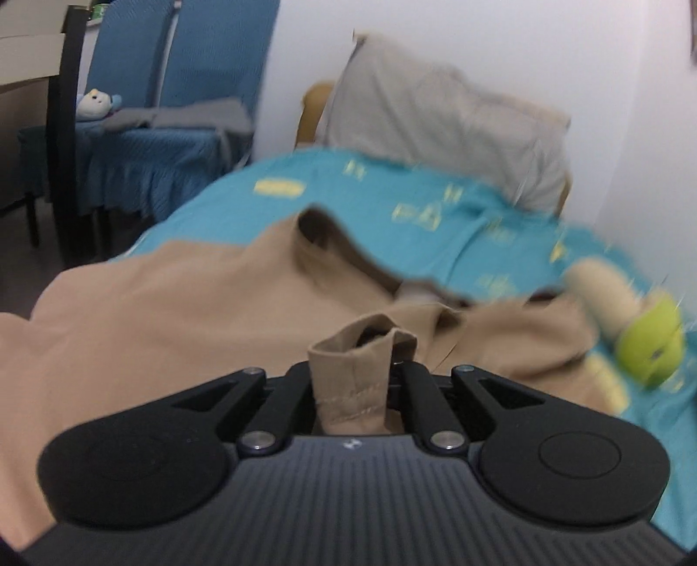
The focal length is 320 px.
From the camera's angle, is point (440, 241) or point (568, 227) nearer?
point (440, 241)

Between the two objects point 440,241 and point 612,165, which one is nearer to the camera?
point 440,241

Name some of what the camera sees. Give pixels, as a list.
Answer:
- green plush toy [649,343]

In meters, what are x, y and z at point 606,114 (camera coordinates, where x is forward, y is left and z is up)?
(0.781, -0.894, 0.555)

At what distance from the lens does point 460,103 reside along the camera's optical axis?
2.409 feet

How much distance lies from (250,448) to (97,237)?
0.983 m

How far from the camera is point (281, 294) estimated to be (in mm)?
199

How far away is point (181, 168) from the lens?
2.151ft

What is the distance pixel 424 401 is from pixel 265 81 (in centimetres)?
111.2

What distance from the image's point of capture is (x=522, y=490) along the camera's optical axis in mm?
40

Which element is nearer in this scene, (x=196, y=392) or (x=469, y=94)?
(x=196, y=392)

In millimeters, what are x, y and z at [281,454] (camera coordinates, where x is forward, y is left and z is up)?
(54, 14, -35)

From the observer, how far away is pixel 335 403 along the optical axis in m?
0.079

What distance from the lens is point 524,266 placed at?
1.325ft

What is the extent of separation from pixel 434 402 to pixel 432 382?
1.0cm

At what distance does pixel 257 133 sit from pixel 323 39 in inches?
15.28

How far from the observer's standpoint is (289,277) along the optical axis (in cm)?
21.7

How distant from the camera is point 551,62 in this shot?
0.746 meters
